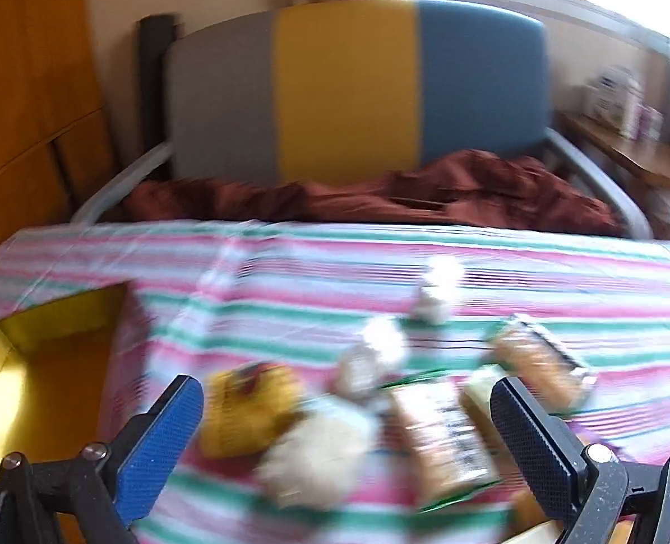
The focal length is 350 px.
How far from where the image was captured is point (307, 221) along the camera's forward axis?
461 millimetres

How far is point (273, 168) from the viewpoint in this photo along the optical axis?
0.941 m

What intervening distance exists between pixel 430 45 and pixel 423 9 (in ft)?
0.361

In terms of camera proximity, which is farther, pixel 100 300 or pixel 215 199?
pixel 215 199

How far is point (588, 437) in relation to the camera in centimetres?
19.6

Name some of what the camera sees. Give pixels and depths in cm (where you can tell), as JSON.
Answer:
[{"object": "worktop", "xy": [628, 311], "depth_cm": 28.6}, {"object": "gold tin", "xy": [34, 389]}]

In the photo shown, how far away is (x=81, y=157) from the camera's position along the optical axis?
1.030m

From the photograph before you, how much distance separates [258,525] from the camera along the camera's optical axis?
176 mm

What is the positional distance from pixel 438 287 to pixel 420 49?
74.0cm

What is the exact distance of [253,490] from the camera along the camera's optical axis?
0.197 meters

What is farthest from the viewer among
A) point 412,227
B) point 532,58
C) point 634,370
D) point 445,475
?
point 532,58

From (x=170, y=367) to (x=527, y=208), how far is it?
0.600 metres

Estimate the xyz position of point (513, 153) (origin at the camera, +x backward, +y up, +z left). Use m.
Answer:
(-0.807, 0.325, -0.483)

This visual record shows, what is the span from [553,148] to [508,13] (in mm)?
408

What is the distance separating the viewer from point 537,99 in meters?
0.727

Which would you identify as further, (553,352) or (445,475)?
(553,352)

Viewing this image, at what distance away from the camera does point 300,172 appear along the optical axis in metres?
0.933

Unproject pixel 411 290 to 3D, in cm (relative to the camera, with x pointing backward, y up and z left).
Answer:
(-34.4, -1.9, -7.7)
